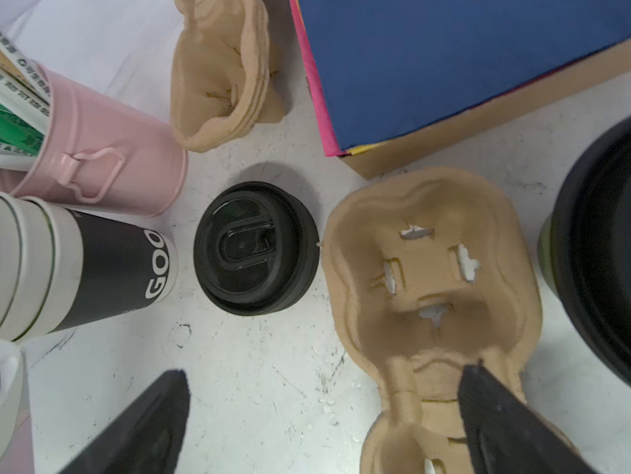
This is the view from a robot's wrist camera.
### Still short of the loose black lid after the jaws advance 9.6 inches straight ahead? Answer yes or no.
no

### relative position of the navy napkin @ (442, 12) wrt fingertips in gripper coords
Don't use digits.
right three inches, then up four inches, then forward six inches

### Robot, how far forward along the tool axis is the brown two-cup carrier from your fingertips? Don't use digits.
four inches

